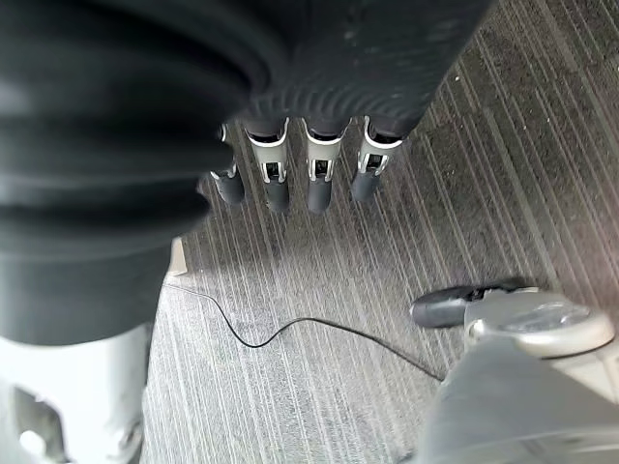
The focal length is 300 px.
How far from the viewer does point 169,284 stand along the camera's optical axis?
859 millimetres

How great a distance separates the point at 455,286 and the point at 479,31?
1.539ft

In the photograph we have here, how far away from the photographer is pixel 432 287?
57.9 cm

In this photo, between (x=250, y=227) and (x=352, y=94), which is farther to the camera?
(x=250, y=227)

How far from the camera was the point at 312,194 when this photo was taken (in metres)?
0.188

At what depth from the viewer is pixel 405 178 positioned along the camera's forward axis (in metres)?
0.602

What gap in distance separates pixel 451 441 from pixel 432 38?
0.725 feet

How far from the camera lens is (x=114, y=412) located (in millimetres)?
62

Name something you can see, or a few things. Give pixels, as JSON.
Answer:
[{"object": "cable", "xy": [334, 324]}]

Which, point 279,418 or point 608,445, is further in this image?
point 279,418

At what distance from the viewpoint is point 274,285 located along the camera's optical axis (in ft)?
2.355

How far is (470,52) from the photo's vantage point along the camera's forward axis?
0.561 metres

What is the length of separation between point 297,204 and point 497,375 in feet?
1.694

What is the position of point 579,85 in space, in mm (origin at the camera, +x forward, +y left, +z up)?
(495, -469, 270)

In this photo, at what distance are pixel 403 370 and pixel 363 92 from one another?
61.6 cm

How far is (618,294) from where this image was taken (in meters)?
0.471

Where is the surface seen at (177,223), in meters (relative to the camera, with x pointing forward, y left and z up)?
(0.064, 0.025, 0.005)

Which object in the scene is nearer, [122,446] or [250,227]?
[122,446]
